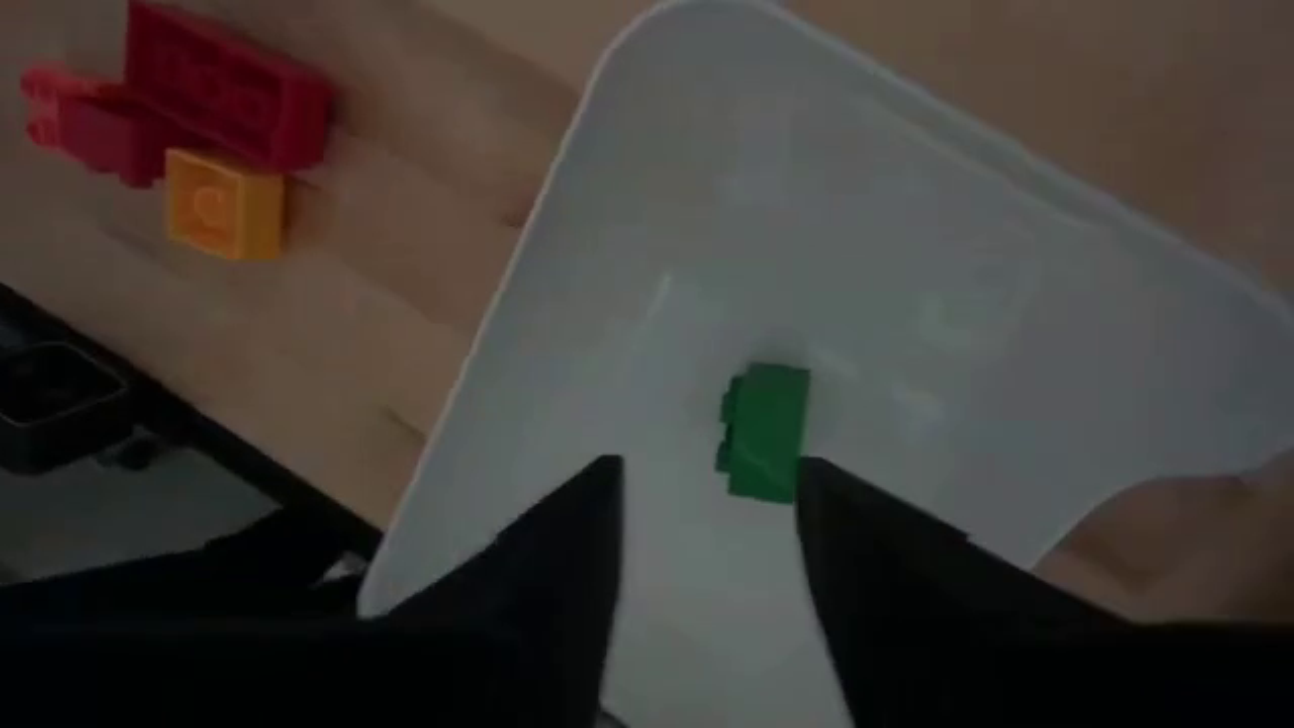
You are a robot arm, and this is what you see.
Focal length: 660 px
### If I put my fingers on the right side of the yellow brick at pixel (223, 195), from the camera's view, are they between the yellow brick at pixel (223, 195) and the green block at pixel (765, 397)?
Yes

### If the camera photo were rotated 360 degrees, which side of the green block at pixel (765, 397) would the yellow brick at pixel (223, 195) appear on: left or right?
Left

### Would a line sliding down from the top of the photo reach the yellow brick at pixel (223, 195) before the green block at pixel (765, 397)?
Yes

